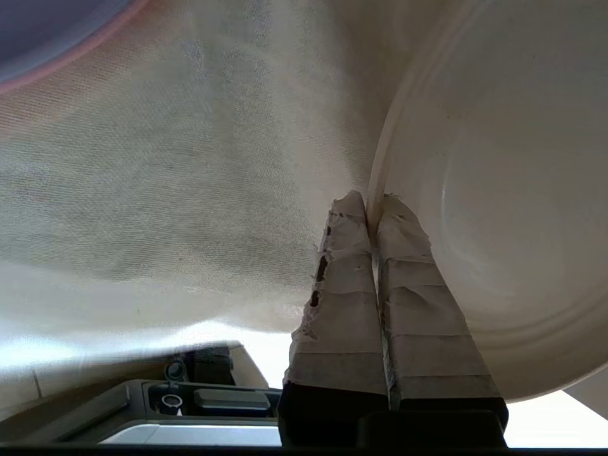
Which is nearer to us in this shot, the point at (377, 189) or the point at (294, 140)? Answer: point at (377, 189)
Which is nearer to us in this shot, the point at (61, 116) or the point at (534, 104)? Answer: point at (61, 116)
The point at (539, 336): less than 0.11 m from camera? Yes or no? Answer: no
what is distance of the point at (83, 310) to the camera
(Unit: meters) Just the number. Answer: 0.19
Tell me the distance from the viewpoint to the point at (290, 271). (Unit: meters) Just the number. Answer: 0.20
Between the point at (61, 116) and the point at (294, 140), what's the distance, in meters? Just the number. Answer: 0.08
